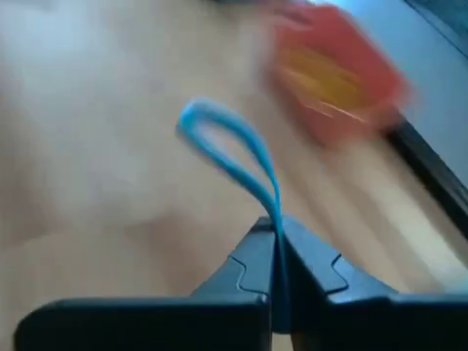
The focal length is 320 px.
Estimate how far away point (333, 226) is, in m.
0.28
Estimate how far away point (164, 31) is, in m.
0.34
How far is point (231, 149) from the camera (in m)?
0.29
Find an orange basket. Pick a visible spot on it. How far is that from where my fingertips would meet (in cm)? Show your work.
Where the fingertips would meet: pixel (279, 230), depth ≈ 10.9 cm
Orange basket: pixel (313, 28), depth ≈ 34.8 cm
Ahead = object depth - fingertip depth = 34.8 - 10.9 = 23.9 cm
Right of the fingertips ≈ 6.1 cm
Down from the fingertips ≈ -18.1 cm
Distance = √(ahead² + right² + down²) = √(23.9² + 6.1² + (-18.1)²) = 30.6 cm
